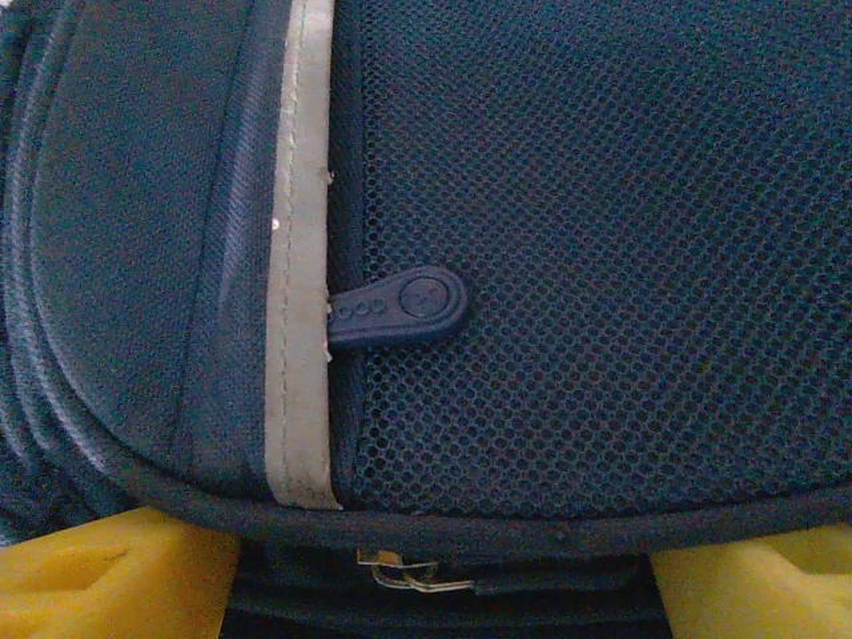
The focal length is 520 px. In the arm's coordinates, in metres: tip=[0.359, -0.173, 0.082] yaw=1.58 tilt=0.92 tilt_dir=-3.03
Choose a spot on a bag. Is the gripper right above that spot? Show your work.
Bag: pixel (610, 180)
Going straight down, the gripper lands at: (440, 510)
Offset right in the image ≈ 0.034 m
Offset up in the image ≈ 0.051 m
Image right, in the arm's axes = (cos(yaw), sin(yaw)) = (cos(1.58), sin(1.58)) = (-0.009, 1.000)
Image up, in the arm's axes = (-sin(yaw), cos(yaw)) = (-1.000, -0.009)
Move = offset right · image right + offset up · image up = 0.034 · (-0.009, 1.000) + 0.051 · (-1.000, -0.009) = (-0.051, 0.034) m
Target = tip + move = (0.359, -0.173) + (-0.051, 0.034) = (0.308, -0.139) m
Length of the move = √((-0.051)² + 0.034²) = 0.061 m
Lined up (within 0.02 m)? 0.061 ≥ 0.02, so no
